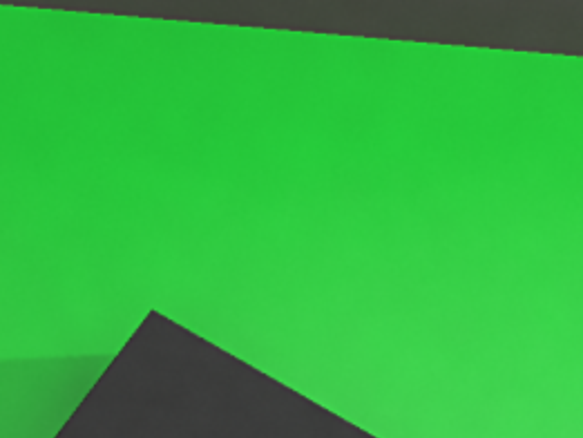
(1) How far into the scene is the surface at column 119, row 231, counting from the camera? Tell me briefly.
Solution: Estimated at 268 millimeters.
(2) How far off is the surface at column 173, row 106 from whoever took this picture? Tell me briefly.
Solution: Roughly 316 millimeters from the viewpoint.
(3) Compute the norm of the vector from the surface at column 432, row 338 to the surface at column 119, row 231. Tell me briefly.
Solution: Somewhere around 114 millimeters.
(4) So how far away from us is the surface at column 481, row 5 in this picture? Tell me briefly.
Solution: It's about 542 millimeters away.
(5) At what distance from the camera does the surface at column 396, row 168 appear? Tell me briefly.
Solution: It's roughly 323 millimeters from the lens.
